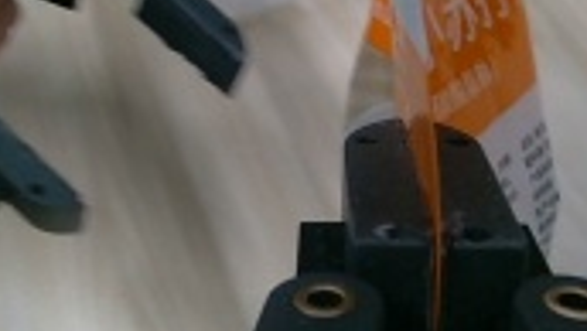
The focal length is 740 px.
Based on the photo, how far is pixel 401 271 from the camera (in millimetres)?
78

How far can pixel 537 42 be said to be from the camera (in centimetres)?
29.8

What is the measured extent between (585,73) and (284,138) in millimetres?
121

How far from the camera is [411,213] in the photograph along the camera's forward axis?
0.084 metres

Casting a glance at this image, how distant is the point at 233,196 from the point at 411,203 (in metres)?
0.203

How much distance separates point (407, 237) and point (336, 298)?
0.036 feet

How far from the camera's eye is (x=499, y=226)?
78 millimetres

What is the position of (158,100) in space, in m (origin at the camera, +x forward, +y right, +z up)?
(0.323, -0.058, 0.028)

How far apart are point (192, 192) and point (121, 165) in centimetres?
3.6

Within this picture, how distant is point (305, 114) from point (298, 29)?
0.162 ft

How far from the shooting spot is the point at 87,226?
0.957 feet

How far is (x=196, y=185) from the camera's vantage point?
0.293 meters

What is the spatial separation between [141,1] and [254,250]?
9.8 centimetres

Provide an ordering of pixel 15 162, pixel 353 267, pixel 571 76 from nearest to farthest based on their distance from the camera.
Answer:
pixel 353 267 < pixel 15 162 < pixel 571 76

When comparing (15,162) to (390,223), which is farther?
(15,162)

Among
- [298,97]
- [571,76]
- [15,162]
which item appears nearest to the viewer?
[15,162]

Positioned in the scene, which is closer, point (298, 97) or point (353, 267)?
point (353, 267)

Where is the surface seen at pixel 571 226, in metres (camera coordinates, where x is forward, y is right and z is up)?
(0.249, 0.095, -0.021)

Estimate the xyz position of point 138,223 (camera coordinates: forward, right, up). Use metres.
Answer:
(0.288, -0.059, -0.022)

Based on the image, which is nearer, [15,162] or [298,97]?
[15,162]

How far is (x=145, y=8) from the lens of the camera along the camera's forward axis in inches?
8.95

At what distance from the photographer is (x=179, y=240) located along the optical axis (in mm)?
280

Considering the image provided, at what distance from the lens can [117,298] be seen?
0.889ft
